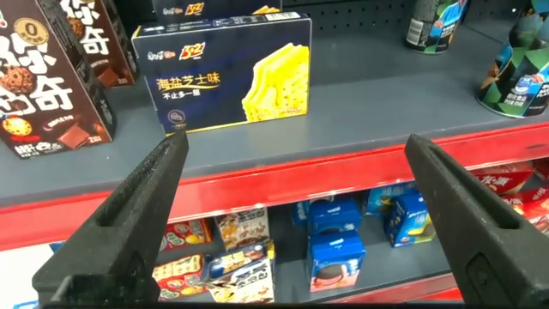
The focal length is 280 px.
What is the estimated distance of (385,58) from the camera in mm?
438

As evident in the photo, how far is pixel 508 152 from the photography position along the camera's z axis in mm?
317

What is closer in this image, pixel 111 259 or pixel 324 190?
pixel 111 259

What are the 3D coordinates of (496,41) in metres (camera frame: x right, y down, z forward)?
(0.385, -0.204, 0.490)

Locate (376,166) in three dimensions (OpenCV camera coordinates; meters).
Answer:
(0.106, 0.008, 0.296)

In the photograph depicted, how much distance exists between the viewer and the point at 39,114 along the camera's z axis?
0.260 m

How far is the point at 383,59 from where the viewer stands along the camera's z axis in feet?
1.428

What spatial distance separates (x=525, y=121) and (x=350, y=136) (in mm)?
202

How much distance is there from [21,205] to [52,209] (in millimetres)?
27

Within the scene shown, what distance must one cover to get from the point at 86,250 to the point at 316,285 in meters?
0.561

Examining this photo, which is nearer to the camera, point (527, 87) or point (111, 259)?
point (111, 259)

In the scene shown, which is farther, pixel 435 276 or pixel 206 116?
pixel 435 276

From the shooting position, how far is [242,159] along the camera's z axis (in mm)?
276

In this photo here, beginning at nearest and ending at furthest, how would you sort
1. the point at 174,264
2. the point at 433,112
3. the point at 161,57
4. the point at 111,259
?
the point at 111,259, the point at 161,57, the point at 433,112, the point at 174,264

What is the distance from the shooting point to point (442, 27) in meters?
0.415

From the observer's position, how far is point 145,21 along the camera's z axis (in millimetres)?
428

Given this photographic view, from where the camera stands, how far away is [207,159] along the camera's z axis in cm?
27.7

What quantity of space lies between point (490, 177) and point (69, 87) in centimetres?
80.6

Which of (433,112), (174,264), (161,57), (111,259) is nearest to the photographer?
(111,259)

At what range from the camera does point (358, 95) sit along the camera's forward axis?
0.359 m

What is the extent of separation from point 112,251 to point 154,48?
0.221 metres

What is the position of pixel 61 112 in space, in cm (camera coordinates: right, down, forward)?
(-19.9, -4.3, 26.4)

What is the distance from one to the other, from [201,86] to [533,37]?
330 mm
